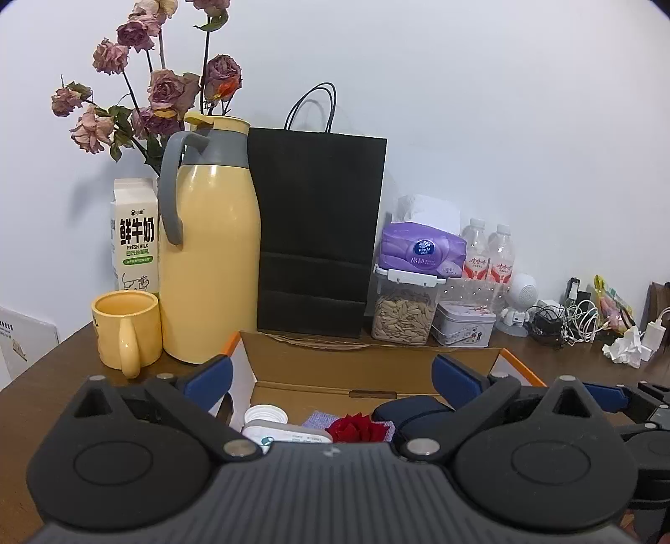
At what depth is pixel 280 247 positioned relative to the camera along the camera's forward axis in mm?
489

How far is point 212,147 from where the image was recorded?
0.327 m

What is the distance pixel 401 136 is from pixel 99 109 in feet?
1.741

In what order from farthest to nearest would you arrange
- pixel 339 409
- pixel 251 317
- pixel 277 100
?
pixel 277 100, pixel 251 317, pixel 339 409

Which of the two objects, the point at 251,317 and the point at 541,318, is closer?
the point at 251,317

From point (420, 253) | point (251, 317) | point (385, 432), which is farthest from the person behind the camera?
point (420, 253)

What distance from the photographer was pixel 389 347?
1.119 ft

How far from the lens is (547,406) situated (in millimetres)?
66

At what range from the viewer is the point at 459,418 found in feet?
0.231

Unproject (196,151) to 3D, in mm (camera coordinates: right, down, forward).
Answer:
(-162, -153, 325)

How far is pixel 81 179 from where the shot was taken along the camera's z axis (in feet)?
1.740

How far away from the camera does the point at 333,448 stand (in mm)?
60

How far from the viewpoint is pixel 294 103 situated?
522mm

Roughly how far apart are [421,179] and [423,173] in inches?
0.52

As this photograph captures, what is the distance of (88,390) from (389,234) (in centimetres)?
44.8

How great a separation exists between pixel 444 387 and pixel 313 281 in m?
0.388

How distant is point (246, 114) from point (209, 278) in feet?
1.186

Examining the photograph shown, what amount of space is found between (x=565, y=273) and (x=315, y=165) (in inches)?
26.01

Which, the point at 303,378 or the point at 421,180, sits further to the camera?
the point at 421,180

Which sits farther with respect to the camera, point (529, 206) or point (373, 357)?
point (529, 206)

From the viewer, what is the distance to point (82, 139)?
0.984ft

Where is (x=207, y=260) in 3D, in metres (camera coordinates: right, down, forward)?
(-0.144, -0.022, 0.340)

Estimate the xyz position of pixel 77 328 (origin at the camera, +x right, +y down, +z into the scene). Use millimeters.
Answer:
(-681, 131, 619)
